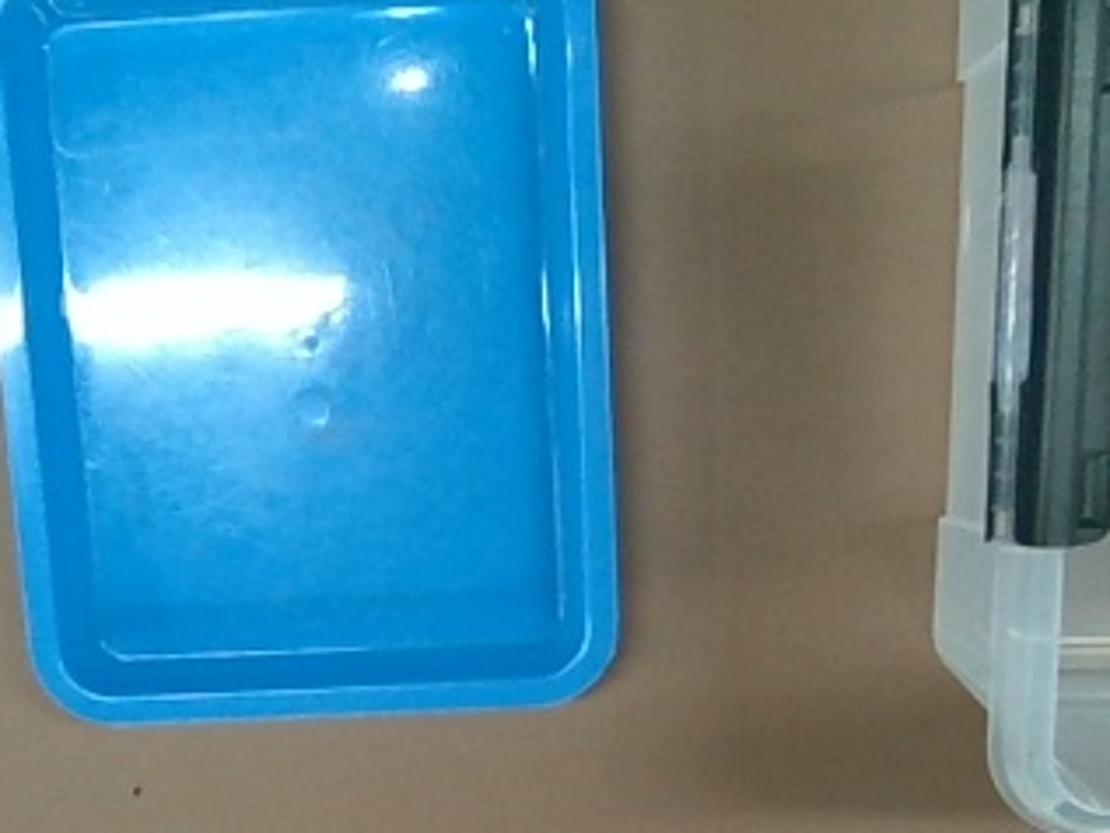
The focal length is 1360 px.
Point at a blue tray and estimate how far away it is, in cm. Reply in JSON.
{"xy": [292, 162], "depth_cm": 59.9}
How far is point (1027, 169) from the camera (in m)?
0.438
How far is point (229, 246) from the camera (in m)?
0.606
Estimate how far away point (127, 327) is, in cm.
61.2
